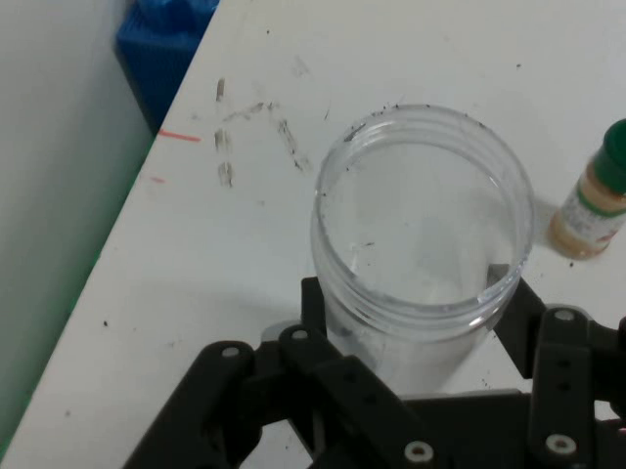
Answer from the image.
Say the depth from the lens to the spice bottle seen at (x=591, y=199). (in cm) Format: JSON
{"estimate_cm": 33.5}
